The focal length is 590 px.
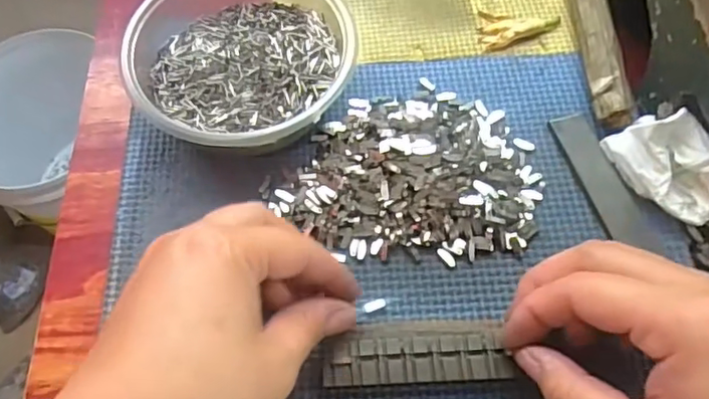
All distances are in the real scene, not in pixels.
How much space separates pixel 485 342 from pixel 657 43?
0.17 meters

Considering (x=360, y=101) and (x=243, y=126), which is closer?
(x=243, y=126)

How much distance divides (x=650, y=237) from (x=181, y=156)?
23.5 centimetres

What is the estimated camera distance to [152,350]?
0.568 ft

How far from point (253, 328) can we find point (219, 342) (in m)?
0.02

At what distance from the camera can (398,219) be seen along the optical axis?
0.28m

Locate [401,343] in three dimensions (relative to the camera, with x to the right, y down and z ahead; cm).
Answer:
(1.9, 6.1, 25.5)

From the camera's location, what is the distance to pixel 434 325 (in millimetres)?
269

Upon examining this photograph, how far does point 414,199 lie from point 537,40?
136mm

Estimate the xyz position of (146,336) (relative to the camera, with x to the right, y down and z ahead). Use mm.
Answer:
(-64, 42, 176)

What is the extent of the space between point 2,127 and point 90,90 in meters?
0.61

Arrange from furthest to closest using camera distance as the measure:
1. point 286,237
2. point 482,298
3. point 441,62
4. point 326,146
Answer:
point 441,62, point 326,146, point 482,298, point 286,237

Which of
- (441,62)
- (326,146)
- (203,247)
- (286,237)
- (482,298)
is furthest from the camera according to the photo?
(441,62)

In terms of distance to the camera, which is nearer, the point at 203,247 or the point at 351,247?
the point at 203,247

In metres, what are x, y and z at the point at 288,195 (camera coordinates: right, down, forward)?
(-0.033, -0.002, 0.288)

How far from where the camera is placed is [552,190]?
303 mm

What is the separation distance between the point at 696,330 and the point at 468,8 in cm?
22.8

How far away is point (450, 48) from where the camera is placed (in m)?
0.34

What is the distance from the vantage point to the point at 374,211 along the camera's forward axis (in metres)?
0.28

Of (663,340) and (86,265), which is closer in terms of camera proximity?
(663,340)

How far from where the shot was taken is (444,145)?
0.974 ft

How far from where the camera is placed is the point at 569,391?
22.3 centimetres

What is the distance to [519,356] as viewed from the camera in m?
0.24
